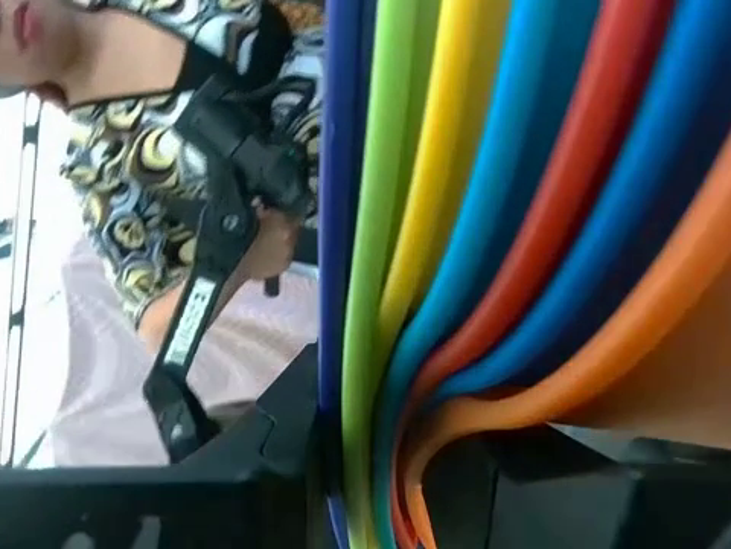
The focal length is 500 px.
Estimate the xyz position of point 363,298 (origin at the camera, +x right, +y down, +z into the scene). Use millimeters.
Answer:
(-1, 3, 71)

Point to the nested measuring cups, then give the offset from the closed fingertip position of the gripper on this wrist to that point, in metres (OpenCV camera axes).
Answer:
(512, 229), offset (0.017, -0.024, -0.045)

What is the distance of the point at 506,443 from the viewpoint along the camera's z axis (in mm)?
66

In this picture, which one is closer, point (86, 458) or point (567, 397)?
point (567, 397)

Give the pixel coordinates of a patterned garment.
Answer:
[133,170]

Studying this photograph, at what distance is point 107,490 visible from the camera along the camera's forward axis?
33mm

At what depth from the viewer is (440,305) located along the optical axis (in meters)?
0.071

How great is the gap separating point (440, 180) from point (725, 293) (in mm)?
38

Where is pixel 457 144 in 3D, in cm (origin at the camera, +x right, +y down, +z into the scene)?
(1.1, -1.6, 6.2)

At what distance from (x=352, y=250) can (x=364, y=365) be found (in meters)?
0.017

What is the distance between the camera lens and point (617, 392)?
0.073 metres

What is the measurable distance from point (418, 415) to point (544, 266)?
0.033 metres

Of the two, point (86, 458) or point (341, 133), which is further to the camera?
point (86, 458)

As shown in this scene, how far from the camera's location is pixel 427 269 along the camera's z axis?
0.071 m

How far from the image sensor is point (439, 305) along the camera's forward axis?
0.071 metres

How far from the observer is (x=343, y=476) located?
8.3cm

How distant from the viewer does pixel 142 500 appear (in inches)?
1.31

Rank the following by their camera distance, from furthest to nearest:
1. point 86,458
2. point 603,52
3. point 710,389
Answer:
point 86,458, point 710,389, point 603,52
